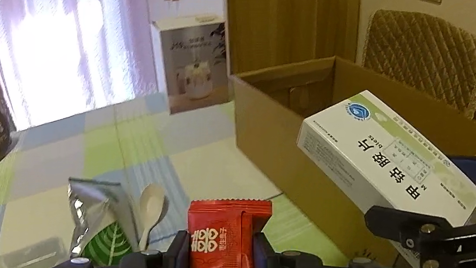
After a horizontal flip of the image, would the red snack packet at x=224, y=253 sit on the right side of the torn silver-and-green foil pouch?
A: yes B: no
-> B
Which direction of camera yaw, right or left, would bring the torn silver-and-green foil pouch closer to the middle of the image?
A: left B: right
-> A
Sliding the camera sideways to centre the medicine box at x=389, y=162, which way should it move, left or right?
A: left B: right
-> B
